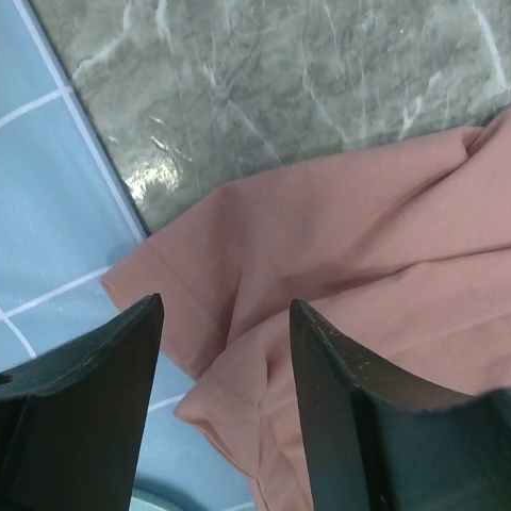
The pink cloth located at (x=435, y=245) lies roughly 136 millimeters from the fingertips.
